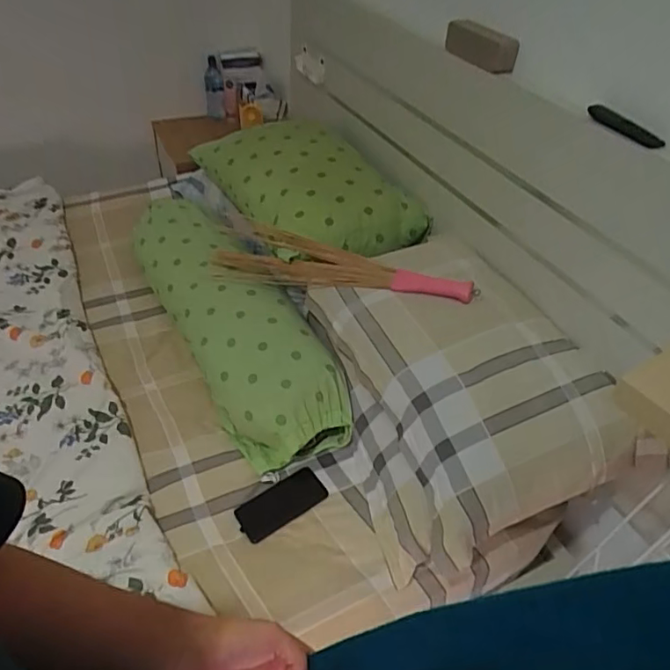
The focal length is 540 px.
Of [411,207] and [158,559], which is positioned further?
[411,207]

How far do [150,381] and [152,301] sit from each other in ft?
0.844

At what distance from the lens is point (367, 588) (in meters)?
0.894

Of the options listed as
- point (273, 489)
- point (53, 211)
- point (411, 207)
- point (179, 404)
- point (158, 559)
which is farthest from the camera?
point (53, 211)

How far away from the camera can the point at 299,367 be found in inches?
42.03

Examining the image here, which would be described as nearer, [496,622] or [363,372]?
[496,622]

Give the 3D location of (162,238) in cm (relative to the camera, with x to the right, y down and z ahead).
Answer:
(-44.5, -24.8, 138.5)

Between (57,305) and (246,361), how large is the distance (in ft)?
1.868

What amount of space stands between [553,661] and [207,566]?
0.681 m

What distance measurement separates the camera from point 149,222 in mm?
1457

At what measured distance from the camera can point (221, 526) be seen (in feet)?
3.141

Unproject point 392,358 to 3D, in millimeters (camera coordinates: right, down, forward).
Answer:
(106, 43, 994)

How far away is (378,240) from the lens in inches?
49.48

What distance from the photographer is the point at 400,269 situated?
3.571 feet

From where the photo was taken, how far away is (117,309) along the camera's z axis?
4.581ft

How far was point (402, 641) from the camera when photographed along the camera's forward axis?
0.461 meters

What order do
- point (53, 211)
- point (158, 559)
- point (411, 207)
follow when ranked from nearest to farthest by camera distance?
1. point (158, 559)
2. point (411, 207)
3. point (53, 211)

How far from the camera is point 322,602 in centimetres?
88.3

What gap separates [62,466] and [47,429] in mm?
100

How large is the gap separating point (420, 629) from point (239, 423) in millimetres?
681

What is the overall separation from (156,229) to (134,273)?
0.129 m

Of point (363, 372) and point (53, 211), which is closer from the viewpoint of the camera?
point (363, 372)

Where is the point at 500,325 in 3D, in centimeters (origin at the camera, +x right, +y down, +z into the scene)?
(30.3, -1.7, 98.4)
